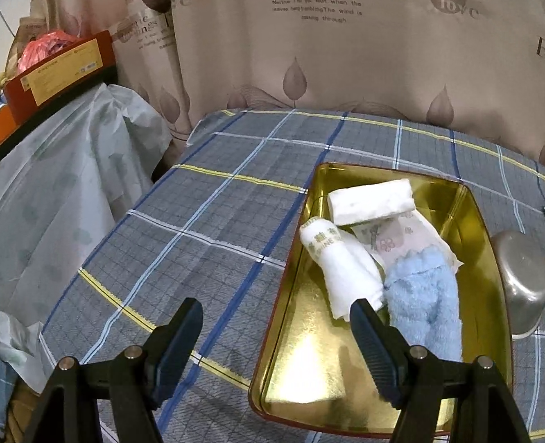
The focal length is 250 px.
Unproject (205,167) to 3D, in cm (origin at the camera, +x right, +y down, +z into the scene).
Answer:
(-10.1, -8.1, 36.5)

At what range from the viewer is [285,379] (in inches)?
6.15

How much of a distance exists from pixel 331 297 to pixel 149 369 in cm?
13.6

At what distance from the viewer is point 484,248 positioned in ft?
0.541

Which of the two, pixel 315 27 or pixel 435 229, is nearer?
pixel 435 229

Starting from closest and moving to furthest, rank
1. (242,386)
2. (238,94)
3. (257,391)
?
1. (257,391)
2. (242,386)
3. (238,94)

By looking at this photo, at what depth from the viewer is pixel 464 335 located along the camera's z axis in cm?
14.9

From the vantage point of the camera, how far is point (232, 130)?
1.455ft

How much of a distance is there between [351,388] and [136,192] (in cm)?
77.2

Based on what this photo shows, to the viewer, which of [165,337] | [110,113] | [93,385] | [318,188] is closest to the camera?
[93,385]

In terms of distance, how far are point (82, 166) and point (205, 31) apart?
467 millimetres

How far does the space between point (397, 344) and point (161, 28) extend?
1.849 ft

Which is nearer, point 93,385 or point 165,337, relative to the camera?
point 93,385

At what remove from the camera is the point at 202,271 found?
0.766ft

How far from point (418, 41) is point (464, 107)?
14.2 centimetres

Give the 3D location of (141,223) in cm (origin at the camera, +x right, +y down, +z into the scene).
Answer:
(-16.8, 0.1, 29.2)

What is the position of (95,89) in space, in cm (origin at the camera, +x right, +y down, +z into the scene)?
(-50.2, -38.0, 51.1)

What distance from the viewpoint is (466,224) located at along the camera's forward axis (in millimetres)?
205

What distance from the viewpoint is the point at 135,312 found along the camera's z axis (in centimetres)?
20.5

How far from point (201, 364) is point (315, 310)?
0.102 m

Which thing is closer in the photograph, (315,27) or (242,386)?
(242,386)

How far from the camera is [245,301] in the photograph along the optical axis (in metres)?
0.207

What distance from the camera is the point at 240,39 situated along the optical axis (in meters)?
0.407
